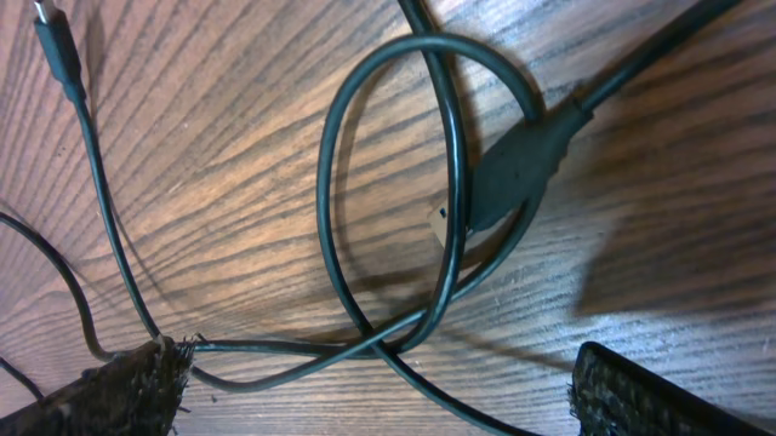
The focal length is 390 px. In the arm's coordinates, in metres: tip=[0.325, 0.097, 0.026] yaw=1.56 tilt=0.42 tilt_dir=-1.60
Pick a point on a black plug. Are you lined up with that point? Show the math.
Black plug: at (52, 26)
Where the gripper would land: (431, 283)
Error right in the picture ≈ -0.137 m
Error up in the picture ≈ 0.076 m
Picture right, in the arm's axes = (cos(yaw), sin(yaw)) = (cos(1.56), sin(1.56)) = (0.011, 1.000)
Picture up, in the arm's axes = (-sin(yaw), cos(yaw)) = (-1.000, 0.011)
Move = error right · picture right + error up · picture up = -0.137 · (0.011, 1.000) + 0.076 · (-1.000, 0.011) = (-0.078, -0.136) m
Goal = tip + move = (0.325, 0.097) + (-0.078, -0.136) = (0.247, -0.039) m
Distance to move = √((-0.078)² + (-0.136)²) = 0.157 m
Lined up (within 0.02 m)? 0.157 ≥ 0.02, so no
